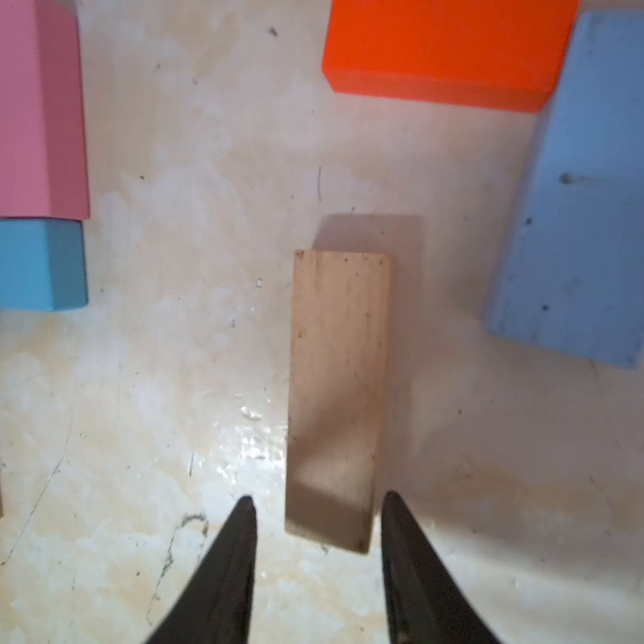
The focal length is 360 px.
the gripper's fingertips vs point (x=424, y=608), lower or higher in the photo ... Higher.
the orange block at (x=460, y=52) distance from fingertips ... 10.9 centimeters.
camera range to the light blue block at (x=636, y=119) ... 6.7 centimeters.
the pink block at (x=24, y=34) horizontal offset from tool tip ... 8.5 centimeters to the left.
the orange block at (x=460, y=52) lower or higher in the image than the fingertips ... Higher.
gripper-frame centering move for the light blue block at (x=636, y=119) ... 6.0 centimeters to the right, 8.8 centimeters up.
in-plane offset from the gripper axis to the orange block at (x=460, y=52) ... 3.0 centimeters to the right, 10.0 centimeters up.
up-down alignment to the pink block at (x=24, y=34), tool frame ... 11.0 centimeters up.
